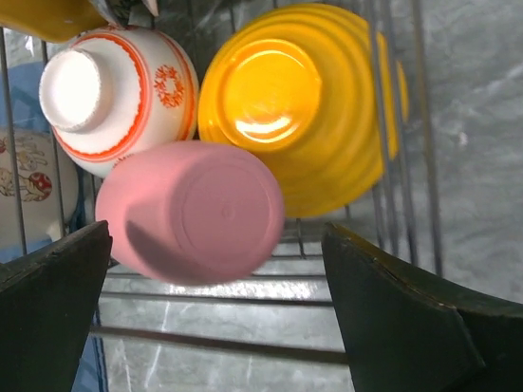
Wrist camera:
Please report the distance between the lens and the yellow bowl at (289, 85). 17.7cm
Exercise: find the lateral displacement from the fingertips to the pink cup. left by 0.8cm
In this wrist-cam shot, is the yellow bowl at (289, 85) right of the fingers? yes
